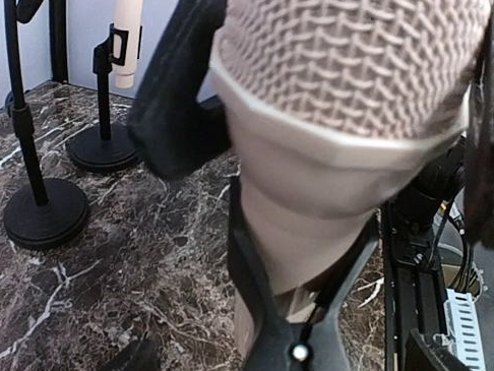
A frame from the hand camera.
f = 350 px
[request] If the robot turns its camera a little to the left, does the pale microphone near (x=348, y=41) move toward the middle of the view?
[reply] No
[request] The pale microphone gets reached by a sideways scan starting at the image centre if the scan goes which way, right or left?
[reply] Right
